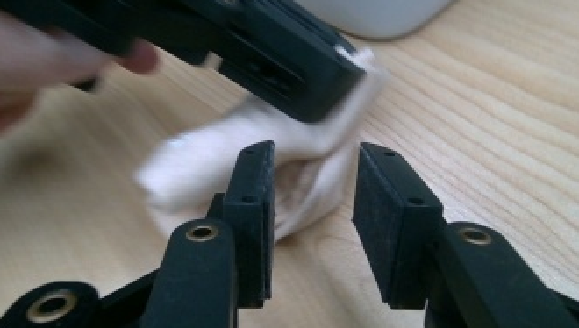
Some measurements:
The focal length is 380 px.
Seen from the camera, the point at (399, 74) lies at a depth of 17.9 cm.
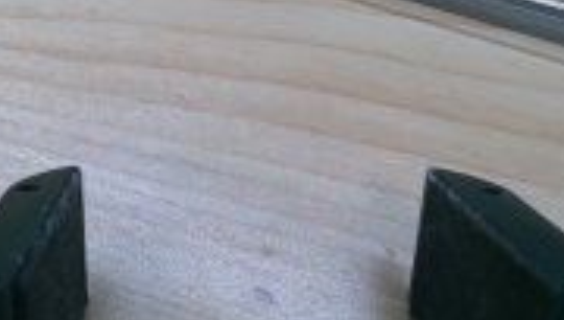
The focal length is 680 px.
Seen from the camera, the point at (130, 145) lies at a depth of 12.0 cm.
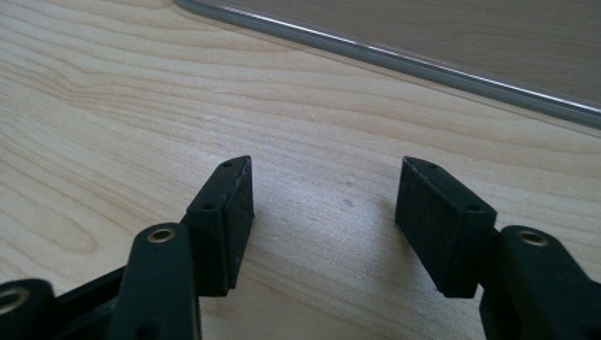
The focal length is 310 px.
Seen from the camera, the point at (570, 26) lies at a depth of 15.7 cm.
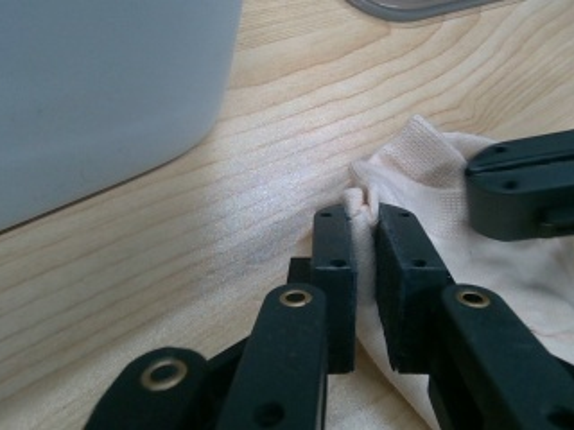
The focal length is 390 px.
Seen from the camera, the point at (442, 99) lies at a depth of 18.4 cm.
